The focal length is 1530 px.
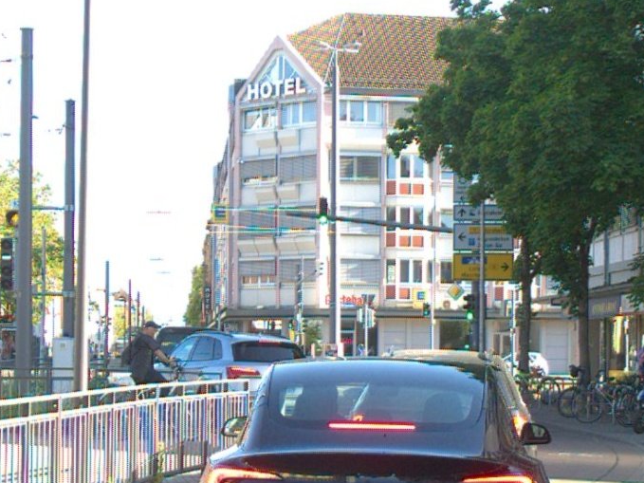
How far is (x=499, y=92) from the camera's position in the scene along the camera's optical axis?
3753 cm

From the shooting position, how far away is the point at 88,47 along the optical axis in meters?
12.9

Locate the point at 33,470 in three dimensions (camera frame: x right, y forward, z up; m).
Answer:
(-2.06, 10.81, -1.55)

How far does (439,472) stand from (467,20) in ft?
127

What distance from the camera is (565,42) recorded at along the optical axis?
32.4 metres

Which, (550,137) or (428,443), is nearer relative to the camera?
(428,443)

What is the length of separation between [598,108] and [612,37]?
620 cm

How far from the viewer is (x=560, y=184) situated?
95.0 ft

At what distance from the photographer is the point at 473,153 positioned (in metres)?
35.6

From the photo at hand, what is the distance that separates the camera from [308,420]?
703 centimetres

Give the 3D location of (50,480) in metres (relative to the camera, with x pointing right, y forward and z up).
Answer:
(-2.01, 11.22, -1.68)

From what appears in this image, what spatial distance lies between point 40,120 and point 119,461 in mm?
19746

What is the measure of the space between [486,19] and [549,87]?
1415 cm

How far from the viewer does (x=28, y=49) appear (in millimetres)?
26012

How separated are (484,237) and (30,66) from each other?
83.1ft

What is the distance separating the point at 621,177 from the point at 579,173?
806 mm

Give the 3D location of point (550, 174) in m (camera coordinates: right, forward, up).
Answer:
(4.17, 28.26, 1.17)

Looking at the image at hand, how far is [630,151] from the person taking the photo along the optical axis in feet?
93.0

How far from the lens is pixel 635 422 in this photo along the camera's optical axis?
31279 millimetres
